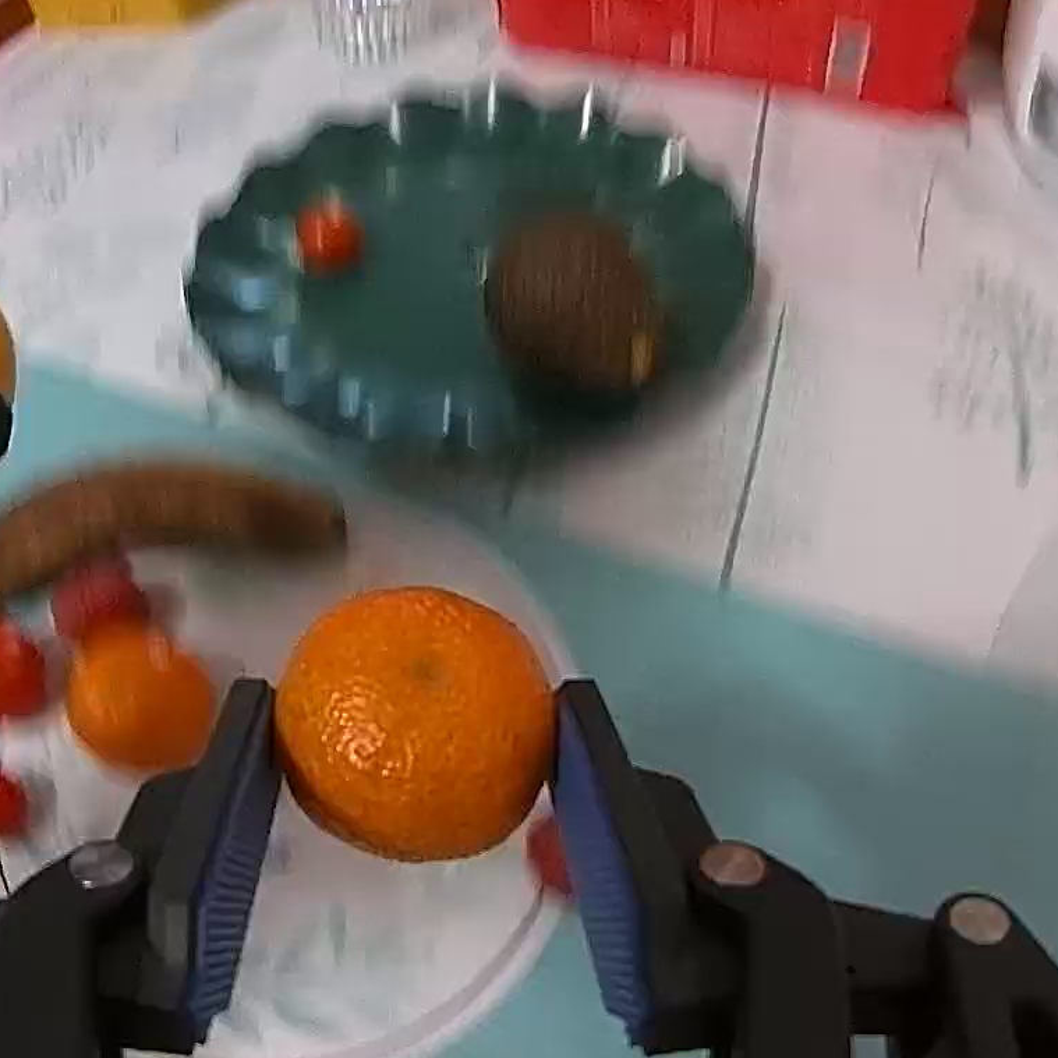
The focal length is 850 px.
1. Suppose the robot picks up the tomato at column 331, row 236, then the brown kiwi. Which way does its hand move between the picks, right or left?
Right.
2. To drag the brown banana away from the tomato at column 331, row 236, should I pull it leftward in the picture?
Yes.
